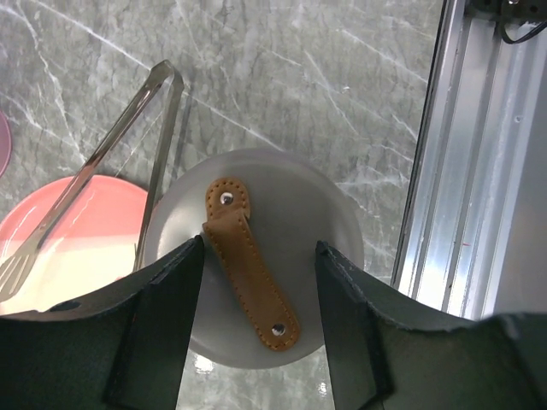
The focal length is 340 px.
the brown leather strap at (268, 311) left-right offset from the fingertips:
Right 0.2 inches.
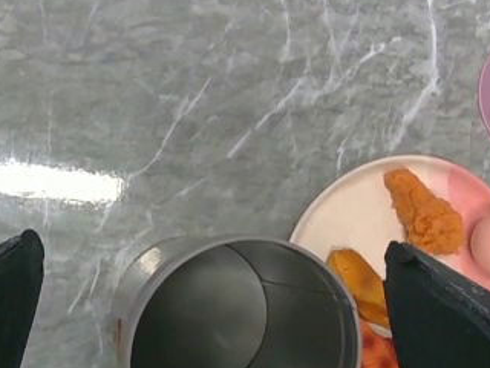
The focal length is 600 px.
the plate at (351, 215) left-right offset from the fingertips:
Right 3.4 inches.
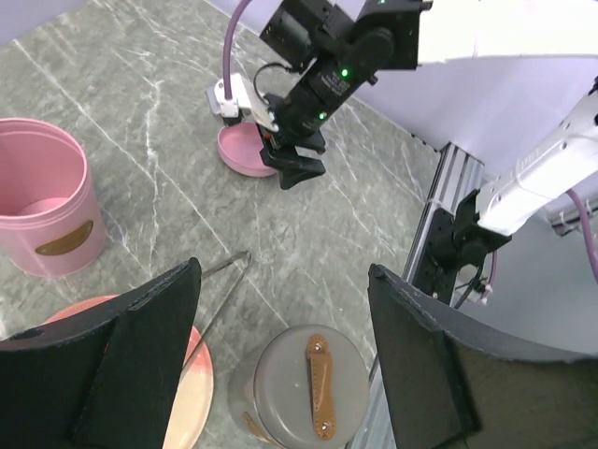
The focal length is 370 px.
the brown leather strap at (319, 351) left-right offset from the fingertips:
Right 1.0 inches.
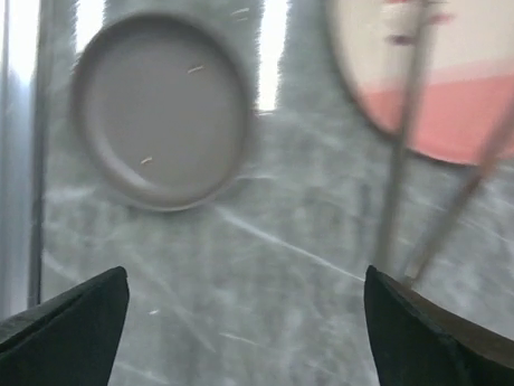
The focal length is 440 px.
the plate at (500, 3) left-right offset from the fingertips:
Right 6.8 inches.
